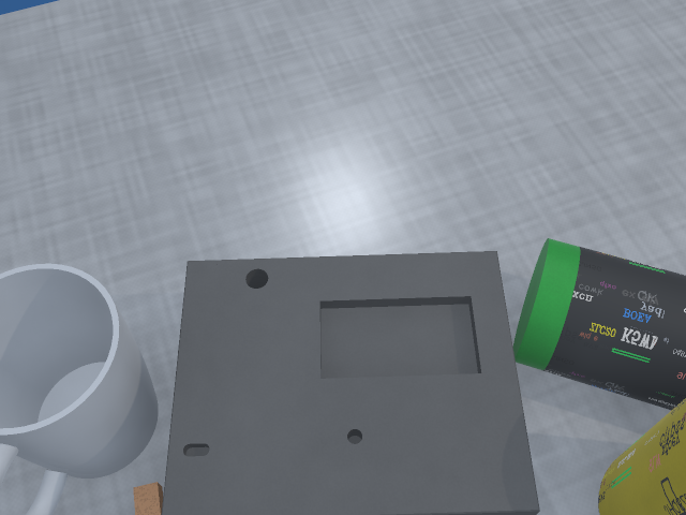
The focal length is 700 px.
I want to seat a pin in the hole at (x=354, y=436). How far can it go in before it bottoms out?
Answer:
~9 millimeters
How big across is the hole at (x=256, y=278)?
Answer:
~10 millimeters
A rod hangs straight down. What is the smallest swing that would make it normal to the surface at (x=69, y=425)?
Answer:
~89°
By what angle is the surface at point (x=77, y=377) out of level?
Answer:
~0°
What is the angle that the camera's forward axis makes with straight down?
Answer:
~31°
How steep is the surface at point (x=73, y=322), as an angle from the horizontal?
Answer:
~86°
